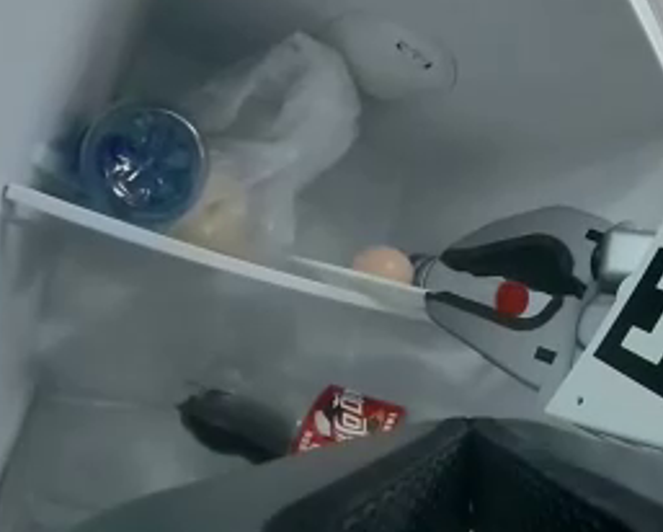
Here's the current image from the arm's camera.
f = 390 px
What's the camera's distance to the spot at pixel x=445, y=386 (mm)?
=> Close to 441 millimeters.
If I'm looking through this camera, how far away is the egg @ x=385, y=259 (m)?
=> I'd estimate 0.306 meters.
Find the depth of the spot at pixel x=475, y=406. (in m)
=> Roughly 0.395 meters from the viewpoint.
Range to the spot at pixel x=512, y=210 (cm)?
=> I'd estimate 41.5 centimeters.
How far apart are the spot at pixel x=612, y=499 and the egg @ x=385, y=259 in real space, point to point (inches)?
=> About 10.1 inches apart.
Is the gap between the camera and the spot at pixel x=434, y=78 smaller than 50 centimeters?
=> Yes
